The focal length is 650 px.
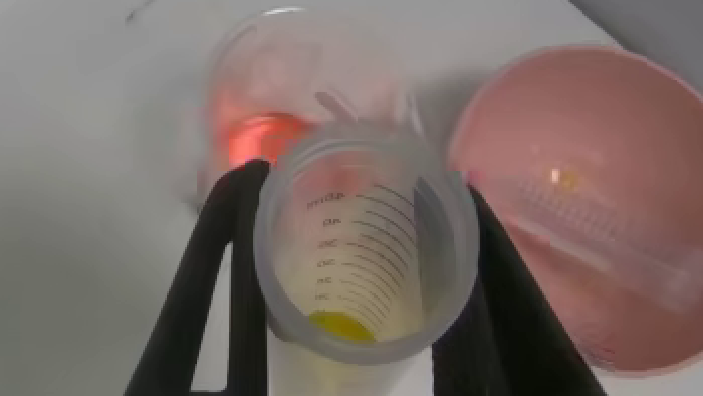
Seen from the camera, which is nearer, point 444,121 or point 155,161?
point 155,161

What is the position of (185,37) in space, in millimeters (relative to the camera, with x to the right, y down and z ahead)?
(-90, -87, 349)

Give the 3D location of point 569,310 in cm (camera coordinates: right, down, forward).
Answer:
(11.1, 5.8, 34.5)

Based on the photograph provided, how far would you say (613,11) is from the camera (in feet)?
1.303

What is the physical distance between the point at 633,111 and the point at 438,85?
0.329 feet

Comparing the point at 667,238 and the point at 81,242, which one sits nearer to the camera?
the point at 81,242

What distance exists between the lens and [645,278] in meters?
0.340

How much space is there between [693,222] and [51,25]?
1.119 ft

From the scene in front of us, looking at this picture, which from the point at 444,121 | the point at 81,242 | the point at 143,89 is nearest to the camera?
the point at 81,242

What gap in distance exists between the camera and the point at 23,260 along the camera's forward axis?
29.9cm

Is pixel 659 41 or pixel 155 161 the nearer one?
pixel 155 161

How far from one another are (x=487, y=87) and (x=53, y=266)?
0.219m

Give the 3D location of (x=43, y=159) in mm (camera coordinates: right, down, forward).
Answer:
(-155, -19, 314)

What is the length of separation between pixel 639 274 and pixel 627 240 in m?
0.020

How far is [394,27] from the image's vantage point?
0.380 metres

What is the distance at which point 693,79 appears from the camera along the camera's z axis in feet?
1.304

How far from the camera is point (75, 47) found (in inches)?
13.15

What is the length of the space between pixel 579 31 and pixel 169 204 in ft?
0.866

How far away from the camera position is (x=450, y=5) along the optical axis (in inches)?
15.48

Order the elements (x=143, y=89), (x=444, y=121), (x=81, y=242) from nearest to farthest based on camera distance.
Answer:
1. (x=81, y=242)
2. (x=143, y=89)
3. (x=444, y=121)

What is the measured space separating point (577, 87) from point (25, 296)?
28.5 centimetres

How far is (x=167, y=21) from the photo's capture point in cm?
35.0

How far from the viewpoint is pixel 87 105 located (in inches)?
12.87
